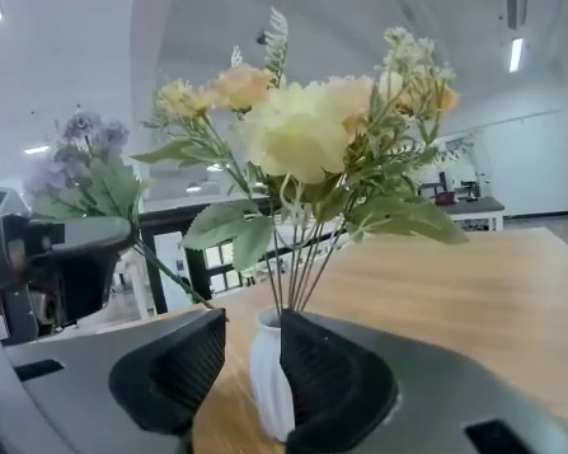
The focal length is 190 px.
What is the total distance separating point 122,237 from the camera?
14.3 centimetres

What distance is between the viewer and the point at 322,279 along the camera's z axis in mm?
542

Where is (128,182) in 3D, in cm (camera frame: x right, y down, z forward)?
(-16.7, -4.8, 16.4)

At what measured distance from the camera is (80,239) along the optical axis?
0.367 ft

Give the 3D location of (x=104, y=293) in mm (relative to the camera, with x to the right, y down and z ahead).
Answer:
(-192, 78, 151)

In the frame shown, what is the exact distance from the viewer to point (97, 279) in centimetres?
13.9

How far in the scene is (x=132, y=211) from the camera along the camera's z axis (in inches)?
6.49

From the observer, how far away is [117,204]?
15.1 centimetres

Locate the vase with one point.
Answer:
(271,383)

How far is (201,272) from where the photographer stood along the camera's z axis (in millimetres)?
642

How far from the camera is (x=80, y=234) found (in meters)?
0.113
